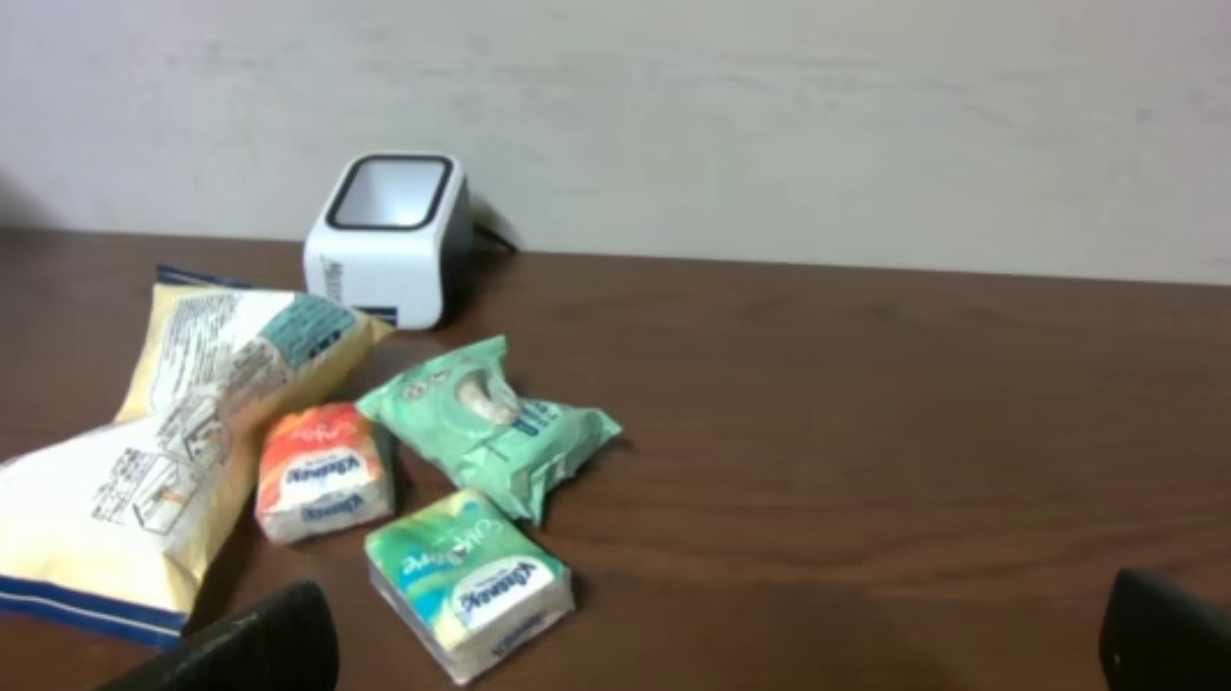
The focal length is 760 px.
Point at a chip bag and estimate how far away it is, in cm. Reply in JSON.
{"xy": [103, 513], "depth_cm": 28.3}
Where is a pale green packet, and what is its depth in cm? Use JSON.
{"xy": [511, 444], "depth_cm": 33.8}
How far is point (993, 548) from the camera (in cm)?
33.5
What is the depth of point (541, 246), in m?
0.626
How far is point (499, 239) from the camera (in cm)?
62.4
